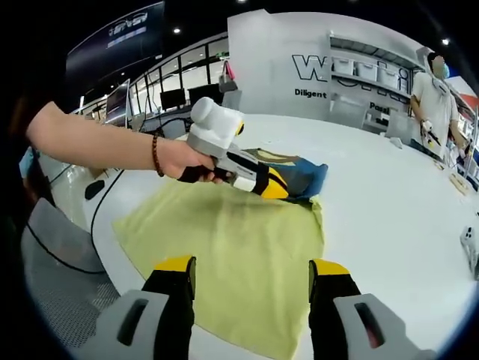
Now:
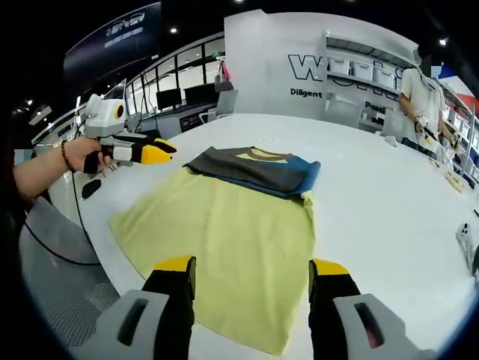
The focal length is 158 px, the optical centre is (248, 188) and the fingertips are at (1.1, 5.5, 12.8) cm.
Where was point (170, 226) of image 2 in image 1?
[175, 227]
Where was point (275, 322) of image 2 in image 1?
[284, 328]
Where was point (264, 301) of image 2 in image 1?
[273, 307]
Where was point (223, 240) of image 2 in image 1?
[230, 243]
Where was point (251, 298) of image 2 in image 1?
[259, 303]
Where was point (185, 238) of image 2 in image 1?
[191, 240]
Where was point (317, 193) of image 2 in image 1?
[325, 195]
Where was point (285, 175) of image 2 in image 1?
[293, 178]
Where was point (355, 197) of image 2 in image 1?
[362, 200]
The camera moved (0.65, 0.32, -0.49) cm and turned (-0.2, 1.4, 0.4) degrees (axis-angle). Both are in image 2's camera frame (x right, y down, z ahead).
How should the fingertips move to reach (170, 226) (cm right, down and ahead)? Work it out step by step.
Match in image 1: (175, 227)
Lens distortion: too large to triangulate
Depth ≈ 24.0 cm
Right of the camera ≈ -13.4 cm
Down from the camera ≈ 6.4 cm
Offset = (right, down, depth) - fingertips = (-13.4, 6.4, 24.0) - (1.1, 5.5, 12.8) = (-14.5, 0.9, 11.2) cm
Is that point where the fingertips would close? no
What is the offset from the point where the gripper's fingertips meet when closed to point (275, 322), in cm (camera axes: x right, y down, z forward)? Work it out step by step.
Match in image 1: (284, 328)
Lens distortion: too large to triangulate
Depth ≈ 11.9 cm
Right of the camera ≈ 2.8 cm
Down from the camera ≈ 14.0 cm
Offset = (right, down, depth) - fingertips = (2.8, 14.0, 11.9) - (1.1, 5.5, 12.8) = (1.7, 8.5, -0.9) cm
Is that point where the fingertips would close? no
